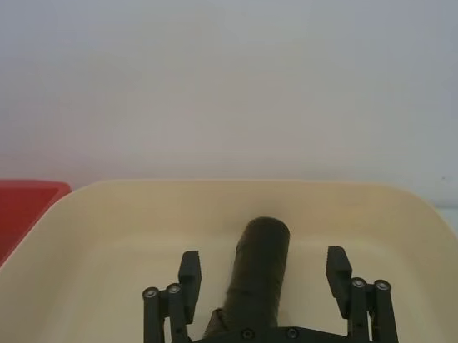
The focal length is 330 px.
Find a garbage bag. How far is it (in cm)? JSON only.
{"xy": [259, 236], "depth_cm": 30.8}
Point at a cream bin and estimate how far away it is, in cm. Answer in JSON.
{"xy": [107, 236], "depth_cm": 34.2}
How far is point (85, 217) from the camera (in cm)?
31.6
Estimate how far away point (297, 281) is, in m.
0.322
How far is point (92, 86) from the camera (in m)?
0.345
